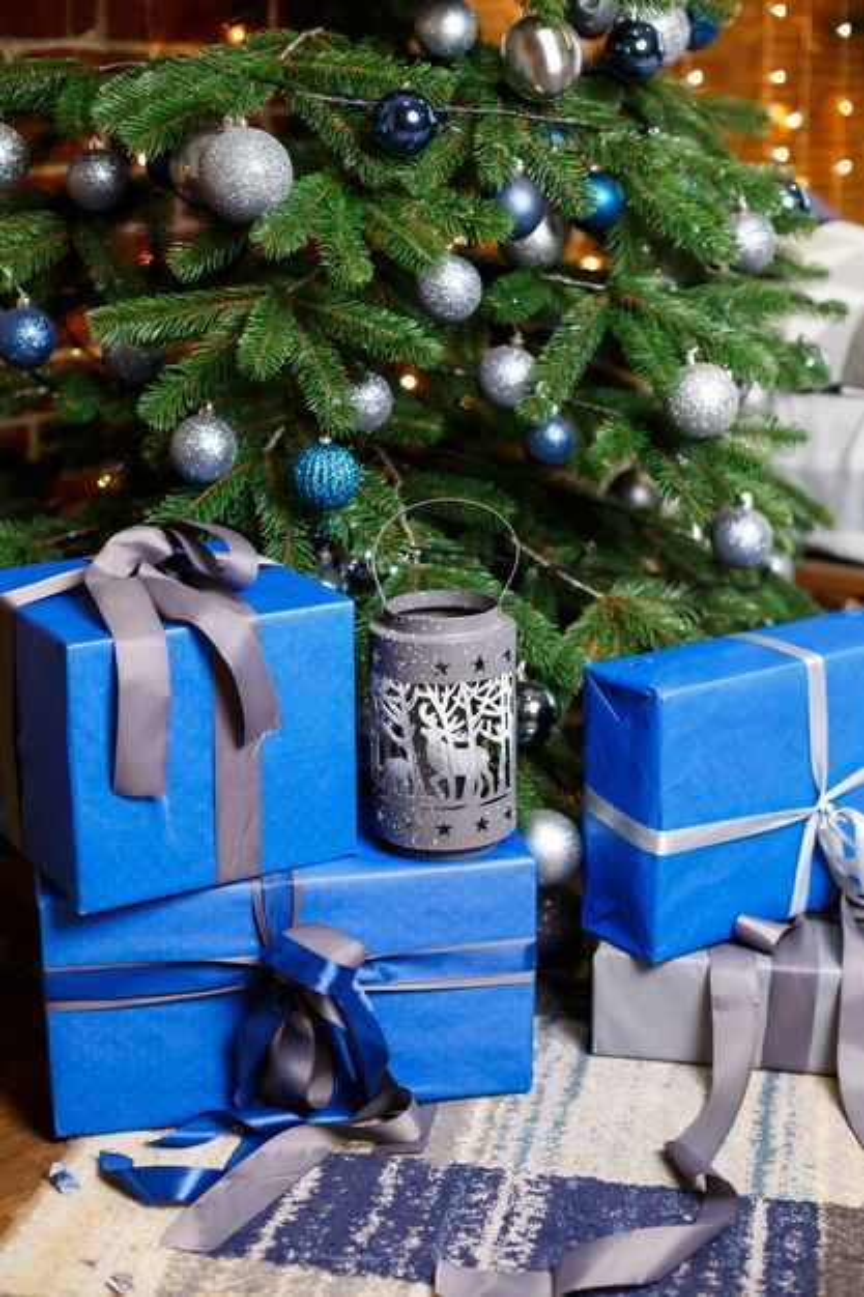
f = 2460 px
- how far away is the blue gift box at 218,981 from the camera in this shot
- 1.75 m.
- Is distance camera to the glittery silver bauble at 245,173 smaller than 3 m?
- Yep.
- What depth would a depth sensor at the camera report for the metal lantern?
- 1.75 m.
